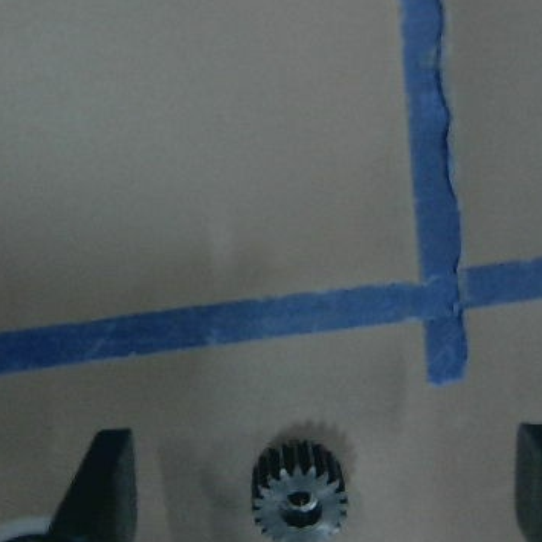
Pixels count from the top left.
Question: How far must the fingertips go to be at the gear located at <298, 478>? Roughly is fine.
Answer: Around 1cm, I'd say.

